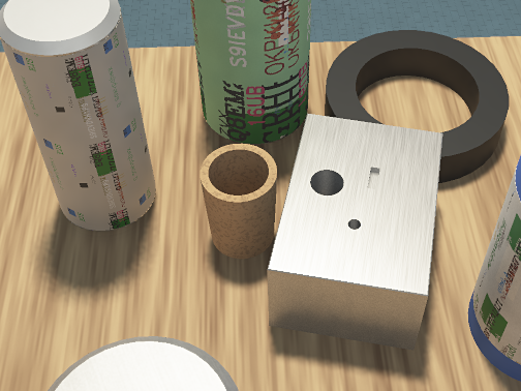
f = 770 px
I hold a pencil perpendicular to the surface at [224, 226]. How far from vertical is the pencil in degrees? 87
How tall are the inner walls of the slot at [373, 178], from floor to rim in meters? 0.004
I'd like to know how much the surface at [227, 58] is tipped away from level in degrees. 90
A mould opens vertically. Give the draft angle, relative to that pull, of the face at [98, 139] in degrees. 0
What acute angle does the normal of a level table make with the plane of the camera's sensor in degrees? 51
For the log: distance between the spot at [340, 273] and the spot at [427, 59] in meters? 0.202
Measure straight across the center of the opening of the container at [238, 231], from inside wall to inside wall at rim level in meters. 0.030
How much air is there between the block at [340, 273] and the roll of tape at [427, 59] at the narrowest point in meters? 0.005
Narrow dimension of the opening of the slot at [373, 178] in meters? 0.005
